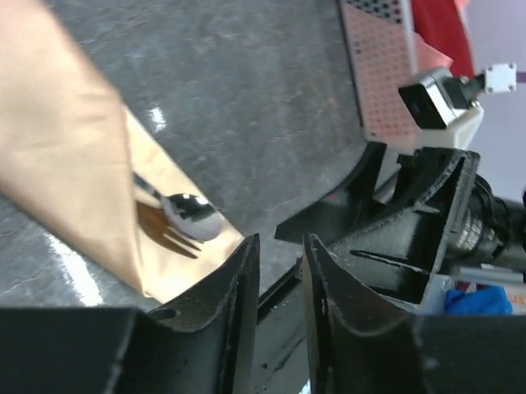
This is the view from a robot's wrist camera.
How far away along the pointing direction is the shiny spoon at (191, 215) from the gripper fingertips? 0.097 m
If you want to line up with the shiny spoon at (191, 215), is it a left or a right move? left
